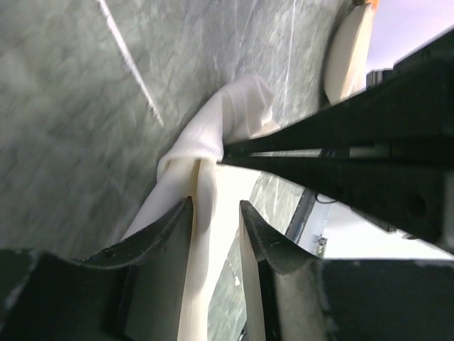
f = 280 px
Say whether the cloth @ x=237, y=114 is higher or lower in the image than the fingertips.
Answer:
In the image, the cloth @ x=237, y=114 appears higher than the fingertips.
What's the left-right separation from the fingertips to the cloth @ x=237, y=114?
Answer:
My estimate is 1.2 centimeters to the right.
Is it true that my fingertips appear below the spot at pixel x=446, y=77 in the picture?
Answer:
Yes.
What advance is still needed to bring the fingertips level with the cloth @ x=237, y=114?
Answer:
4.7 centimeters or so.
